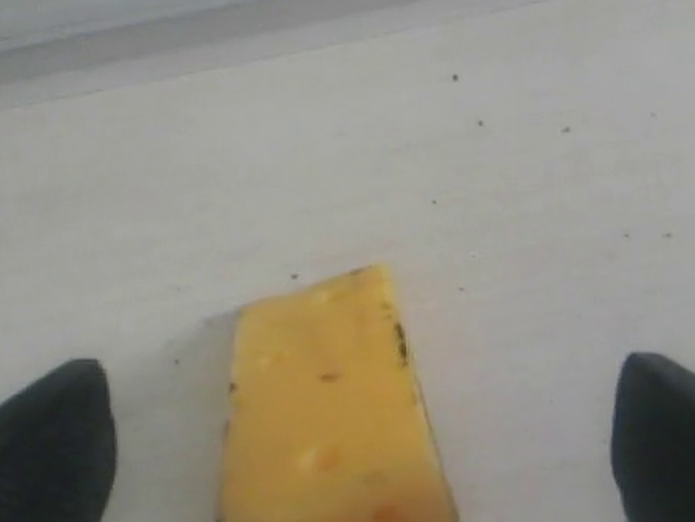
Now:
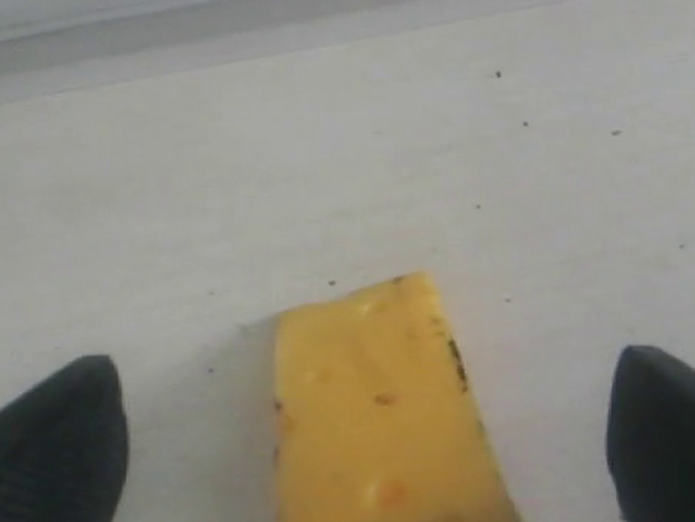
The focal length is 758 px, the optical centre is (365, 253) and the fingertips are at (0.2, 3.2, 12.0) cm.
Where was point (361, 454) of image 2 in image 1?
[303, 426]
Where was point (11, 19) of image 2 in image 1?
out of view
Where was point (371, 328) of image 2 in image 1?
[325, 315]
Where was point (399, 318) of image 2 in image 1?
[352, 305]
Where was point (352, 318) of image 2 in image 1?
[309, 307]
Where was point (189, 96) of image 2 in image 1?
[162, 104]
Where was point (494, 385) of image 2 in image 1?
[448, 369]
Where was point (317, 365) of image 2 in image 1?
[272, 349]
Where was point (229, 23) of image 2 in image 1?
[198, 35]
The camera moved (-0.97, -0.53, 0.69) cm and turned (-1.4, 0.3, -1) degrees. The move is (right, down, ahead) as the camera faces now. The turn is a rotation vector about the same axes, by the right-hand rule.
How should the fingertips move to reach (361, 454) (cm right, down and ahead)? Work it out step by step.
Same point in image 1: (303, 426)
Lens distortion: small
With the camera's turn undone = (303, 426) rotated by (1.4, -0.3, 1) degrees = (297, 406)
Shift in x = 297 - 361 = -64 px
Pixels from centre = 297 - 365 = -68 px
Depth = (focal length · move right - pixels from centre · move ahead) / shift = (758 · (-0.97) - (-68) · 0.69) / (-64) = (-735.26 - (-46.92)) / (-64) = -688.34 / (-64) = 10.8 cm
Right of the camera = (x - centre x) · depth / focal length = (361 - 365) · 10.8 / 758 = -0.1 cm
Down from the camera = (y - centre y) · depth / focal length = (454 - 253) · 10.8 / 758 = 2.9 cm
Offset = (right, down, depth) - fingertips = (-0.1, 2.9, 10.8) - (0.2, 3.2, 12.0) = (-0.3, -0.3, -1.2) cm
Between the fingers? yes
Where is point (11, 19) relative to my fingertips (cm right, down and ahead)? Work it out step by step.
Same point in image 1: out of view, so can't triangulate
Depth ≈ 18.1 cm
Right of the camera = (x - centre x) · depth / focal length = (11 - 365) · 18.1 / 758 = -8.5 cm
Down from the camera = (y - centre y) · depth / focal length = (19 - 253) · 18.1 / 758 = -5.6 cm
Offset = (right, down, depth) - fingertips = (-8.5, -5.6, 18.1) - (0.2, 3.2, 12.0) = (-8.7, -8.8, 6.1) cm
Between the fingers? no
